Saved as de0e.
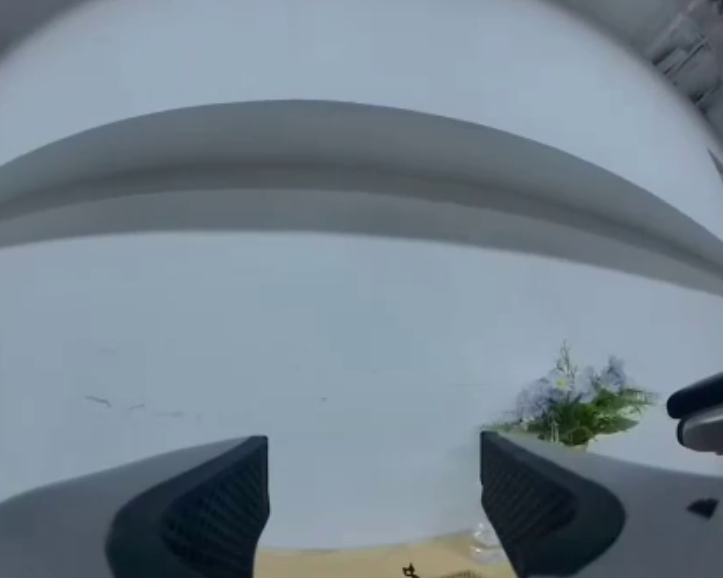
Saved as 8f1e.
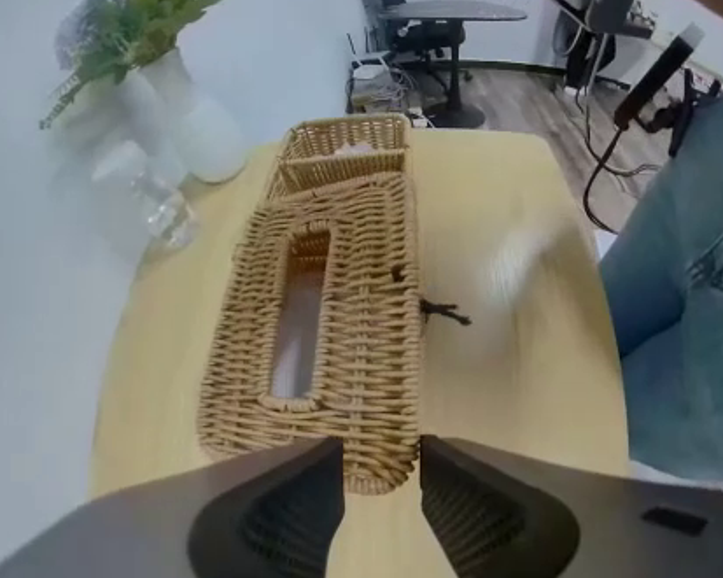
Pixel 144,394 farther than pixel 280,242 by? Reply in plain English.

Close to 2.5in.

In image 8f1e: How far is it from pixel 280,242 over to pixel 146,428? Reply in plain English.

approx 10.4in

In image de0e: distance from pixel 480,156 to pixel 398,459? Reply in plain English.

Estimated: 22.8in.

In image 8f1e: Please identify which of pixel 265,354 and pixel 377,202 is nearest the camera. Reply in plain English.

Pixel 265,354.

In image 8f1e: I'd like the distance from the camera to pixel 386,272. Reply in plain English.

Pixel 386,272 sits about 6.0in away.

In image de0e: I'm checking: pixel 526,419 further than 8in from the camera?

yes

